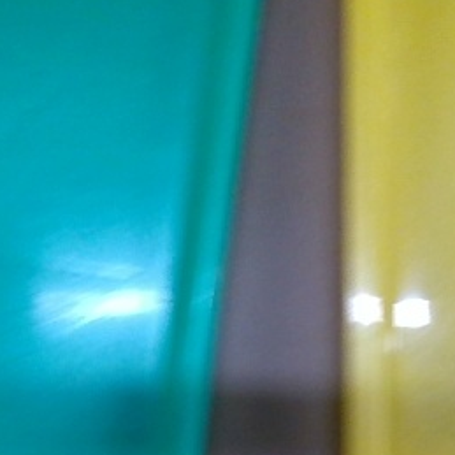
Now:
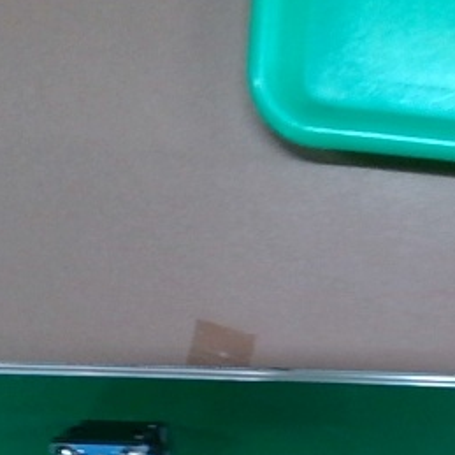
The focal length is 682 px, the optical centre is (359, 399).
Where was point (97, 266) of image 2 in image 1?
out of view
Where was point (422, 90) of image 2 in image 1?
out of view
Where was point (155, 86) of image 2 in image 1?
out of view
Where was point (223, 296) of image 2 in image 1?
out of view
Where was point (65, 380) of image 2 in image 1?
out of view
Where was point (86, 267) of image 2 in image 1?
out of view
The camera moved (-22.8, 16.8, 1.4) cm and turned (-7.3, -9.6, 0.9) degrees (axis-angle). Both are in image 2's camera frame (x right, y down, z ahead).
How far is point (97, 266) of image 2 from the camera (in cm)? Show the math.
In image 1: out of view, so can't triangulate
Estimated depth ≈ 31.6 cm
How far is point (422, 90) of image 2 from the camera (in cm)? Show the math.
In image 1: out of view, so can't triangulate
Estimated depth ≈ 30.1 cm
